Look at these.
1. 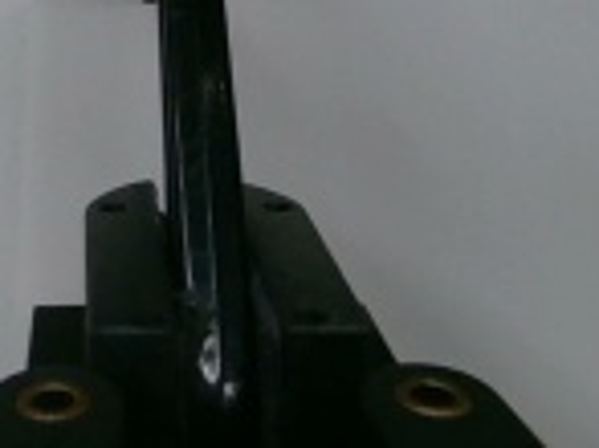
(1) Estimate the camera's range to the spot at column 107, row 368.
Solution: 74 millimeters
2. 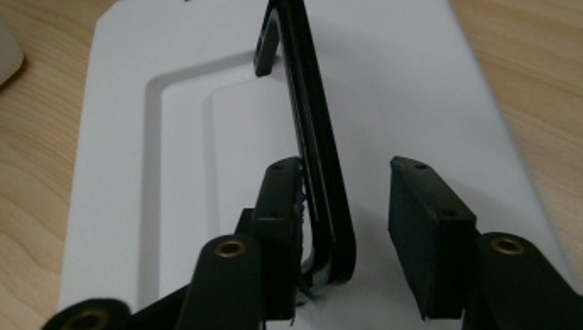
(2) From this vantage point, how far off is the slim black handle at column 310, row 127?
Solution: 85 millimeters
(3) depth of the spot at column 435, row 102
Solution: 148 millimeters
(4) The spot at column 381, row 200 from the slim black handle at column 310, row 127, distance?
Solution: 53 millimeters
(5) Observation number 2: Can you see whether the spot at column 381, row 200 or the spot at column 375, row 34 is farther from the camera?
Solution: the spot at column 375, row 34
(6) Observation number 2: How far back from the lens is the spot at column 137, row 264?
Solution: 137 millimeters
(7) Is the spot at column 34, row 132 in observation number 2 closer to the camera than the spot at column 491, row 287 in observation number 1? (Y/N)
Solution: N
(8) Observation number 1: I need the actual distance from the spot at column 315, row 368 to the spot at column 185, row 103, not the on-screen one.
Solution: 33 millimeters
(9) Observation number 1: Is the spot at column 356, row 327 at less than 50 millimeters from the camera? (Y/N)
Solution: N
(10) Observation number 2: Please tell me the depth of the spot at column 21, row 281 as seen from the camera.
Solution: 175 millimeters
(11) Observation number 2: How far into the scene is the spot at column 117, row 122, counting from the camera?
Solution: 176 millimeters
